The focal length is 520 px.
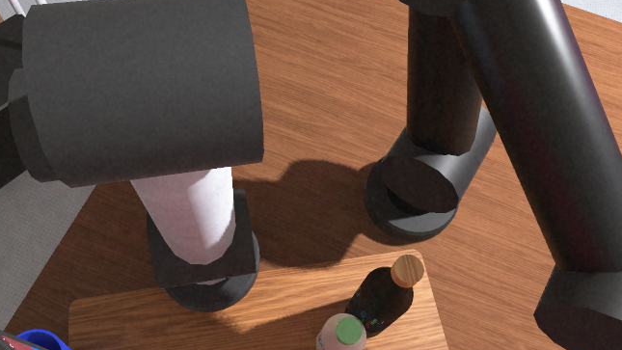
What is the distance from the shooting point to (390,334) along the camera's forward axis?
0.722 meters

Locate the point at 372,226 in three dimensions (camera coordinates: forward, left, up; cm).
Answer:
(79.2, -9.3, -7.7)

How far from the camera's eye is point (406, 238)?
2.536ft

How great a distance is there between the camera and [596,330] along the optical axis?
449 millimetres

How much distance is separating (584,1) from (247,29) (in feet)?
7.073

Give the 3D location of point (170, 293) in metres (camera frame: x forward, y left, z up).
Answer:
(0.686, 0.187, -0.157)

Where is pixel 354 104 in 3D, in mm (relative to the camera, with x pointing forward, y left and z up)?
(889, -73, 119)

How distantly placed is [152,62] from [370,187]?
0.543 metres

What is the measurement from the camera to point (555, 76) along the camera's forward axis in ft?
1.351

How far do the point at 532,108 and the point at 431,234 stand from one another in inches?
14.67

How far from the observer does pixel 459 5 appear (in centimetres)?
42.1

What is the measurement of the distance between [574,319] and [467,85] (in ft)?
0.781

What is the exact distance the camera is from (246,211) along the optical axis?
0.613 meters

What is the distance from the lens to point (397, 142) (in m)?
0.657

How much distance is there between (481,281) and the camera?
0.770 meters

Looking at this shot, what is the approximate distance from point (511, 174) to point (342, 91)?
30.9 cm

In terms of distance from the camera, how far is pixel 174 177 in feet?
1.158
